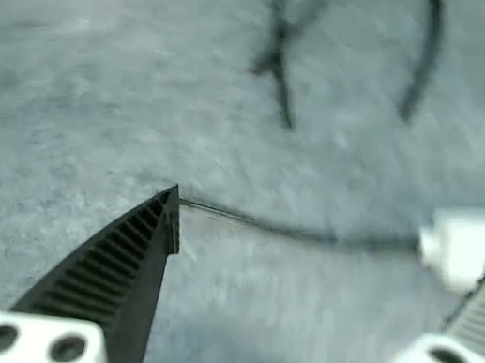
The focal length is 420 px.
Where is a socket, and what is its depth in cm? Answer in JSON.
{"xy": [460, 249], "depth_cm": 18.0}
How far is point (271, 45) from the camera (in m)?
0.199
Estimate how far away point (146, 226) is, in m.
0.112
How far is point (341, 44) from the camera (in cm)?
19.5
